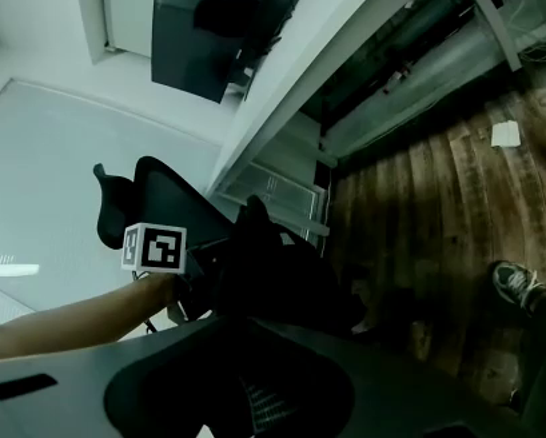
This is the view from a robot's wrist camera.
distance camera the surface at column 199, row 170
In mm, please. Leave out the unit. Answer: 1089
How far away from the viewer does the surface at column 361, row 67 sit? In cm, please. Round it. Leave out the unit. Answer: 140
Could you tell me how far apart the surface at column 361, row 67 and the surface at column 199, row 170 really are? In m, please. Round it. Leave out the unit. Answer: 1.54
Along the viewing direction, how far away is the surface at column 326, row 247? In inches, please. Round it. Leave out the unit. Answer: 52
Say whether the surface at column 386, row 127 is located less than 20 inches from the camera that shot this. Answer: No
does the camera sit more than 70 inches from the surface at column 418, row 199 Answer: No
